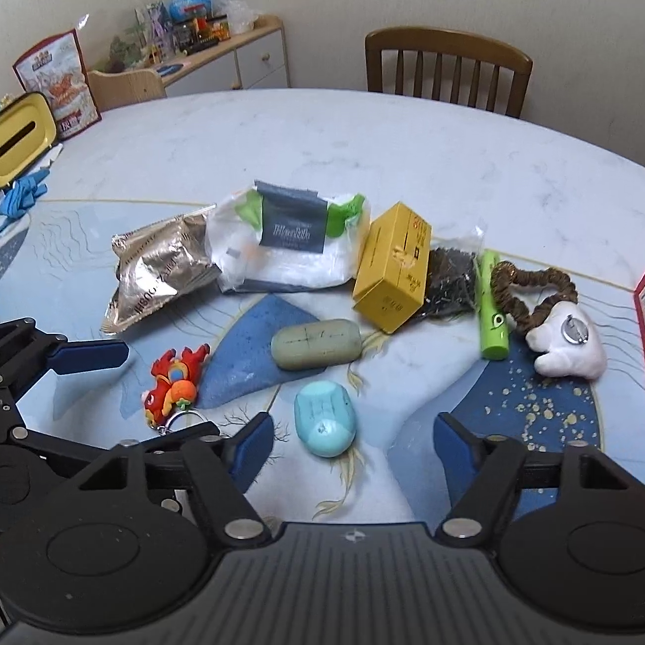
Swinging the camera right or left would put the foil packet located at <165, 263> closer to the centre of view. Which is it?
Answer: left
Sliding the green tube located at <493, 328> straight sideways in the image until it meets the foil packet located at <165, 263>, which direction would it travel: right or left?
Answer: left
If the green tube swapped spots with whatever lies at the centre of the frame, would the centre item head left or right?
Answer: right
